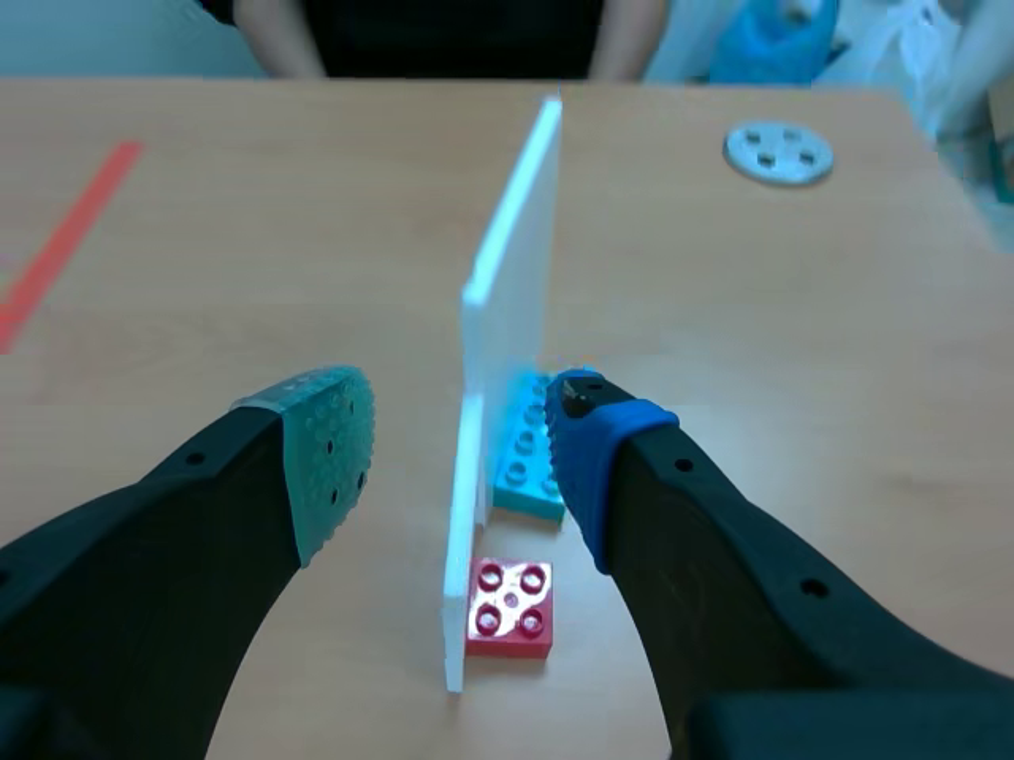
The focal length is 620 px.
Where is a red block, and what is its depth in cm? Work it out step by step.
Position in the image: (512, 592)
Edge pixels: (508, 655), (513, 561)
Apparent size = sqrt((513 - 508)^2 + (655 - 561)^2) = 94 px
Real size ≈ 3.6 cm
Depth = focal length * real size / apparent size = 620 * 3.6 / 94 = 23.7 cm
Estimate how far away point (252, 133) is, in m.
0.470
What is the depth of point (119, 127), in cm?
46.9
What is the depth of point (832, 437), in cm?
32.0
